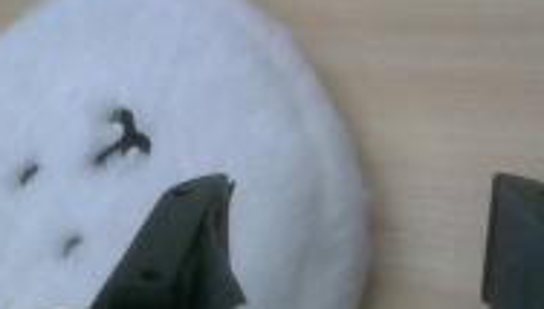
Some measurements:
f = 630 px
[request] Which is the far one, the point at (85,56) or the point at (478,200)?
[reply] the point at (85,56)
[request] How far back from the lens is the point at (478,218)? (in inches) Round it.
[reply] approx. 5 in
[request] Which one is closer to the lens, the point at (30,200) or the point at (464,203), in this image?
[reply] the point at (464,203)
[request] From the camera, how far is the point at (299,287)? (in inches) Round it.
[reply] approx. 5 in
[request] What depth does the camera see the point at (366,220) at? (in inches) Round it.
[reply] approx. 6 in
